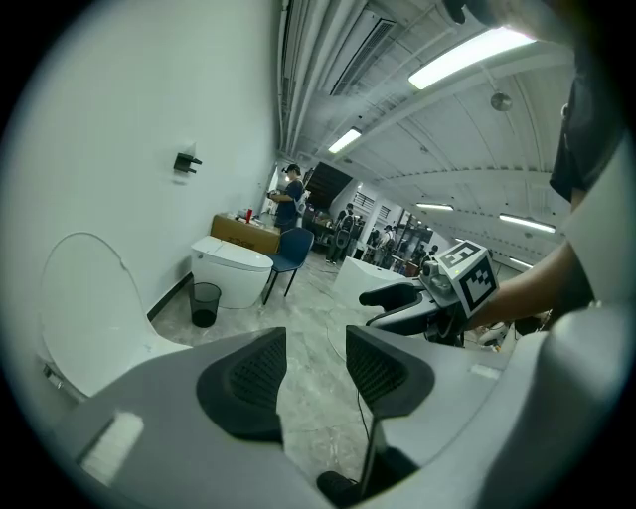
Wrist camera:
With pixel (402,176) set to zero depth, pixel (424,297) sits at -3.30 m.
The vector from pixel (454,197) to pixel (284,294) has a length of 4.66 m.
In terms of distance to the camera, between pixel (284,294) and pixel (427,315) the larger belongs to pixel (284,294).
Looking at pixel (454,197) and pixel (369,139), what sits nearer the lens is pixel (369,139).
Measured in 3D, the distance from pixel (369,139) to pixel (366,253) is 3.13 m.
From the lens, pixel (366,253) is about 4.61 m away.
